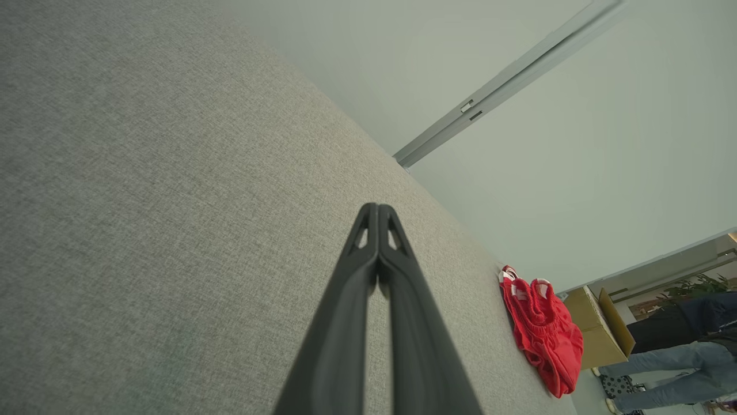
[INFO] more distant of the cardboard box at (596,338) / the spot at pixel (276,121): cardboard box at (596,338)
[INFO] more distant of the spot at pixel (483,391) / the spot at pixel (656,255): spot at pixel (656,255)
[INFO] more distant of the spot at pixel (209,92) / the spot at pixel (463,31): spot at pixel (463,31)
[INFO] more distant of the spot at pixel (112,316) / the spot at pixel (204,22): spot at pixel (204,22)
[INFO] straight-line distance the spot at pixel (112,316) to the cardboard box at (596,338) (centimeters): 137
